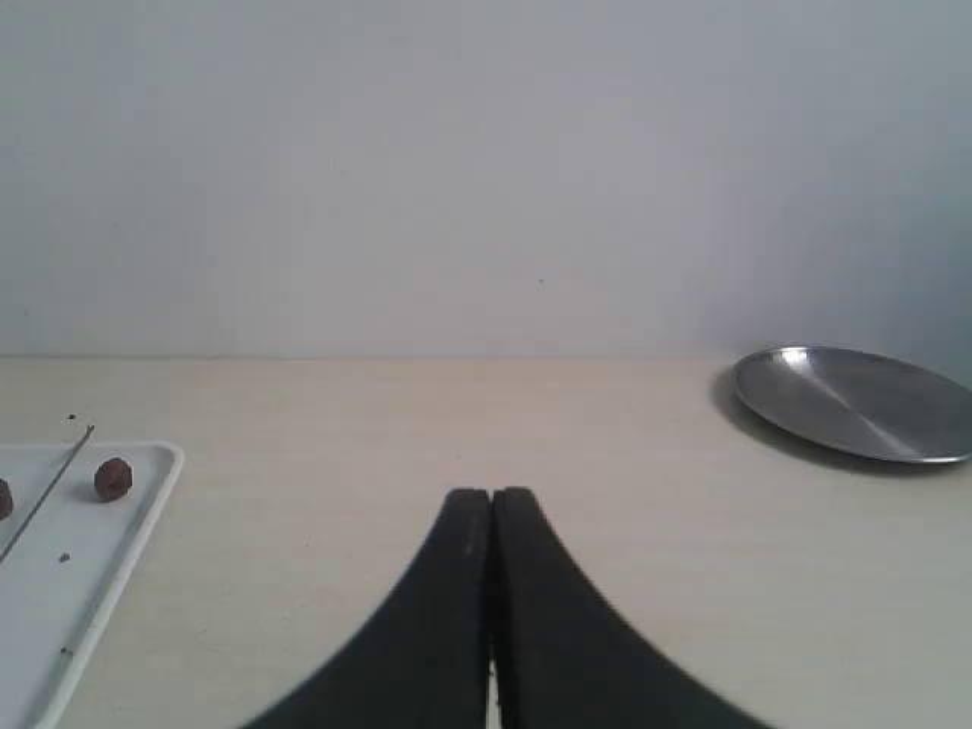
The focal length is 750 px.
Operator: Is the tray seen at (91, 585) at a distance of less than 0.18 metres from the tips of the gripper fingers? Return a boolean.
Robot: False
